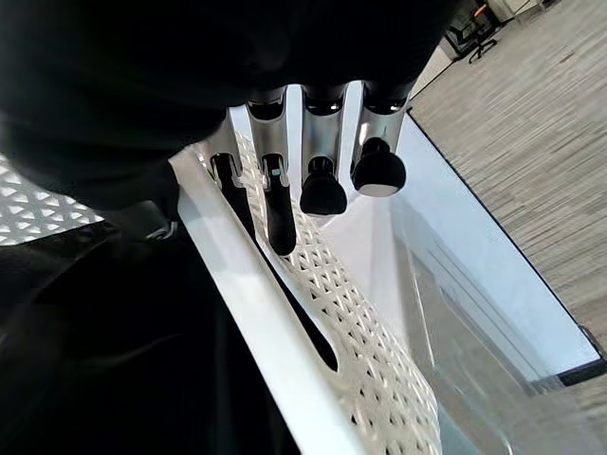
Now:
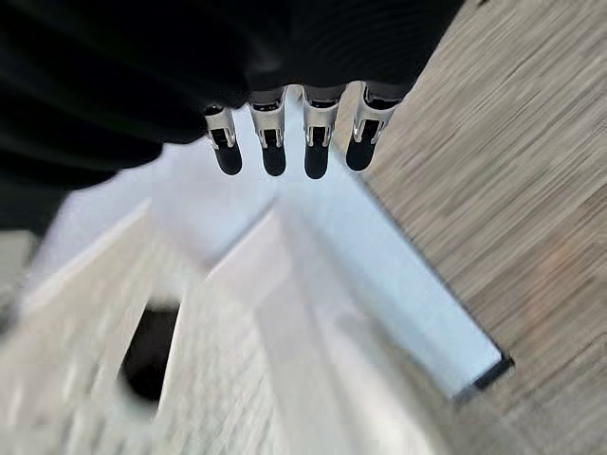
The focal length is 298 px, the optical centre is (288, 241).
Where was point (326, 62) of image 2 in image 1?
on the gripper
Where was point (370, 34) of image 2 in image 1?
on the gripper
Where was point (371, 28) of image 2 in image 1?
on the gripper
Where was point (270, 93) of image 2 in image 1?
on the gripper
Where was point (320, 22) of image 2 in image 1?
on the gripper
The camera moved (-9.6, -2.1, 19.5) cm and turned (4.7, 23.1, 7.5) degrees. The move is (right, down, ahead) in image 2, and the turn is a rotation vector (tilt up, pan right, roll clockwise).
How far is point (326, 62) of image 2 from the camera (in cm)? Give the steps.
In image 1: it moves with the camera, so can't triangulate
Estimated depth ≈ 5.5 cm
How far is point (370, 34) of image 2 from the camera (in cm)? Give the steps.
In image 1: it moves with the camera, so can't triangulate
Estimated depth ≈ 4.9 cm
